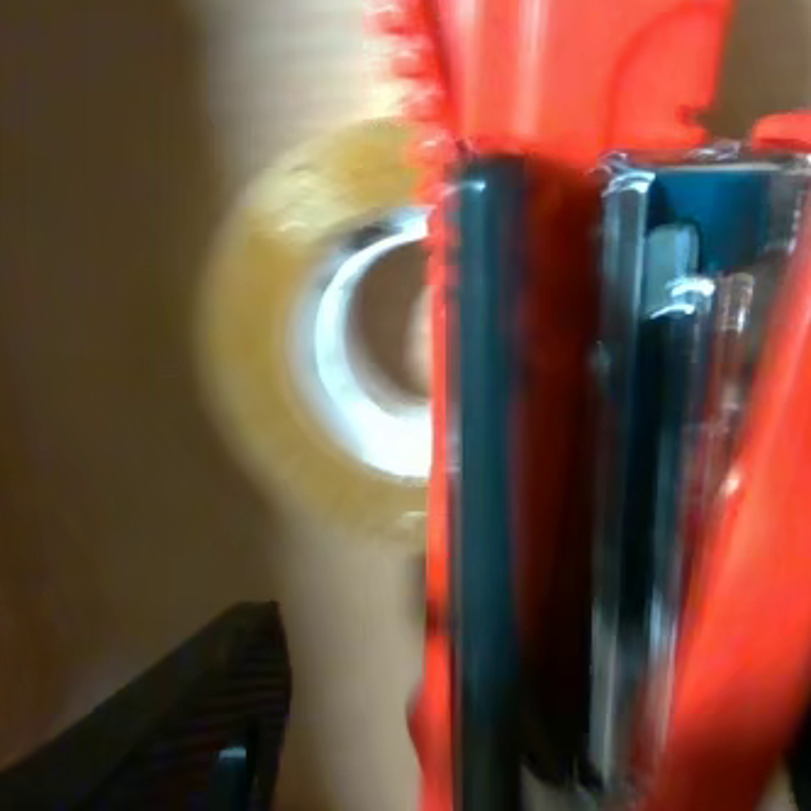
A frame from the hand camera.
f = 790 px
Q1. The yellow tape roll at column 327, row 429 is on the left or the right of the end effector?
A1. left

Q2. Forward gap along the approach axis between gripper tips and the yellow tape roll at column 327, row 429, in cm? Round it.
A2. around 3 centimeters

